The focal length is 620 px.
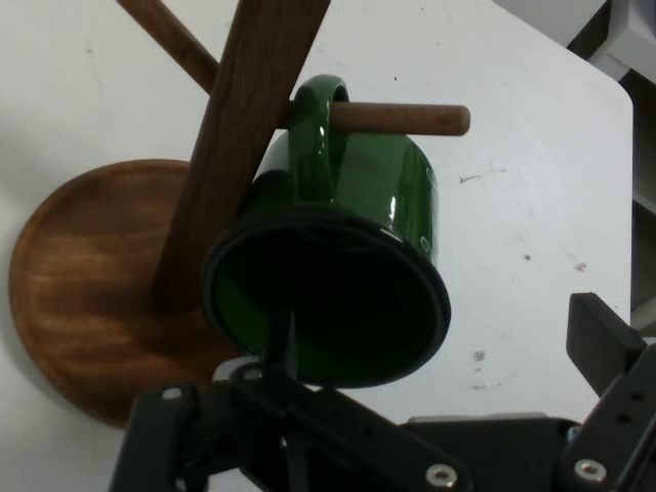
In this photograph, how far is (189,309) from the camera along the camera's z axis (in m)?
0.288

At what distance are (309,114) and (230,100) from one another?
0.025 metres

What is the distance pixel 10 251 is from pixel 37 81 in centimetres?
10.9

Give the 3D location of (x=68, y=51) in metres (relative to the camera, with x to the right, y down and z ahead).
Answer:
(-0.151, -0.112, 0.363)

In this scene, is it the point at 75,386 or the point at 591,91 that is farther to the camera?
the point at 591,91

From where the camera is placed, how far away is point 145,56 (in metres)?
0.385

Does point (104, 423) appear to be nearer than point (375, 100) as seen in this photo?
Yes

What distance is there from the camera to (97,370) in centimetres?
26.3

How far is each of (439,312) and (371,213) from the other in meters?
0.042

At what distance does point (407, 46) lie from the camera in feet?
1.650

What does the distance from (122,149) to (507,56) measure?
0.369 meters

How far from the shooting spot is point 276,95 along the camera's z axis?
18.5 centimetres

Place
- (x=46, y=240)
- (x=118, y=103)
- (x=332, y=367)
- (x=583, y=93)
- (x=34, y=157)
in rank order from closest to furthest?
(x=332, y=367), (x=46, y=240), (x=34, y=157), (x=118, y=103), (x=583, y=93)

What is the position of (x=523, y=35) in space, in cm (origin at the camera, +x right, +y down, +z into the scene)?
(18.5, -19.9, 59.4)

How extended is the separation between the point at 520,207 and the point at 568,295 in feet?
0.237

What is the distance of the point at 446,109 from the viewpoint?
19.1 cm

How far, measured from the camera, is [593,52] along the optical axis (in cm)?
105.2

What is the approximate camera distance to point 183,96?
1.249 feet

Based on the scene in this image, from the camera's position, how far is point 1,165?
0.310 metres

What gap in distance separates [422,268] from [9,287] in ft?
0.577

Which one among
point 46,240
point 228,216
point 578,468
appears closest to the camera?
point 578,468

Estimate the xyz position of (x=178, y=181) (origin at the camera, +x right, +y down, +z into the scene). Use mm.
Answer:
(-79, -33, 328)

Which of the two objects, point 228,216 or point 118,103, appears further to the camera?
point 118,103
